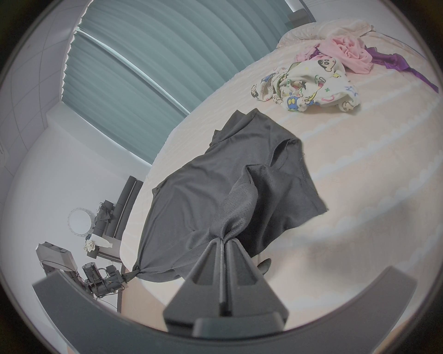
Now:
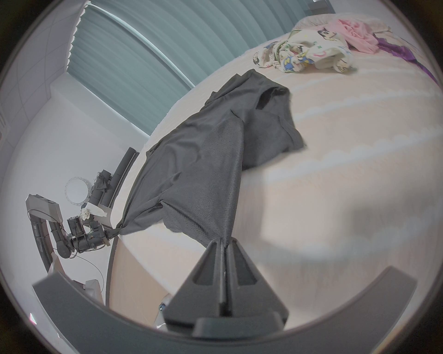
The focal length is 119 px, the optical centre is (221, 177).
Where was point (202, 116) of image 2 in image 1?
[210, 159]
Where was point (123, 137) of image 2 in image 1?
[123, 166]
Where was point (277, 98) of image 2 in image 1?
[289, 149]
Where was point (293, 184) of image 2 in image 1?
[313, 248]
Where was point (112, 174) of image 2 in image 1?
[114, 204]
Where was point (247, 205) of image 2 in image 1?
[277, 267]
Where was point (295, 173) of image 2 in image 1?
[315, 239]
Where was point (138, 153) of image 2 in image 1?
[139, 182]
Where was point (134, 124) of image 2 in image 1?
[132, 152]
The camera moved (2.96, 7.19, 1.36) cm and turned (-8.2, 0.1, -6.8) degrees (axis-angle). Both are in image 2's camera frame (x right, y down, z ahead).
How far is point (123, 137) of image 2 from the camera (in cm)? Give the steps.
Match in image 1: (123, 166)
Lens distortion: too large to triangulate
Depth ≈ 193.9 cm
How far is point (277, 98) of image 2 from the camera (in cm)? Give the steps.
Match in image 1: (289, 149)
Lens distortion: too large to triangulate
Depth ≈ 15.7 cm
